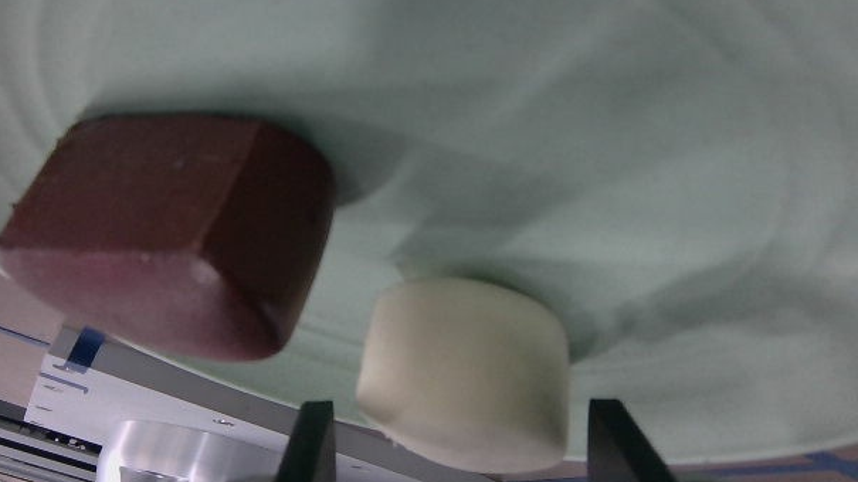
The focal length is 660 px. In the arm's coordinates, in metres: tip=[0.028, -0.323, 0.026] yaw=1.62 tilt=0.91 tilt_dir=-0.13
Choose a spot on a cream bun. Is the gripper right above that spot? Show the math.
Cream bun: pixel (468, 374)
Going straight down, the gripper lands at: (458, 434)
Error right in the image ≈ -0.001 m
Error up in the image ≈ 0.028 m
Image right, in the arm's axes = (cos(yaw), sin(yaw)) = (cos(1.62), sin(1.62)) = (-0.049, 0.999)
Image up, in the arm's axes = (-sin(yaw), cos(yaw)) = (-0.999, -0.049)
Move = error right × image right + error up × image up = -0.001 × (-0.049, 0.999) + 0.028 × (-0.999, -0.049) = (-0.028, -0.002) m
Target = tip + move = (0.028, -0.323) + (-0.028, -0.002) = (0.000, -0.325) m
Distance to move = √((-0.028)² + (-0.002)²) = 0.028 m
Lined up (within 0.02 m)? 0.028 ≥ 0.02, so no
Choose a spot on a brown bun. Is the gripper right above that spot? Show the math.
Brown bun: pixel (179, 231)
Going straight down, the gripper lands at: (458, 434)
Error right in the image ≈ -0.048 m
Error up in the image ≈ 0.077 m
Image right, in the arm's axes = (cos(yaw), sin(yaw)) = (cos(1.62), sin(1.62)) = (-0.049, 0.999)
Image up, in the arm's axes = (-sin(yaw), cos(yaw)) = (-0.999, -0.049)
Move = error right × image right + error up × image up = -0.048 × (-0.049, 0.999) + 0.077 × (-0.999, -0.049) = (-0.075, -0.052) m
Target = tip + move = (0.028, -0.323) + (-0.075, -0.052) = (-0.047, -0.375) m
Distance to move = √((-0.075)² + (-0.052)²) = 0.091 m
Lined up (within 0.02 m)? 0.091 ≥ 0.02, so no
